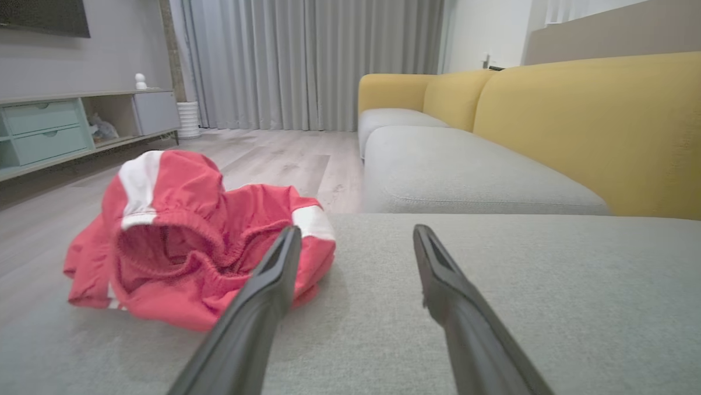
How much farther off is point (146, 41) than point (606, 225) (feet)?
7.5 feet

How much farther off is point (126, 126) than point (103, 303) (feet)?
6.5 feet

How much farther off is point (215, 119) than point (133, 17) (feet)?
3.6 feet

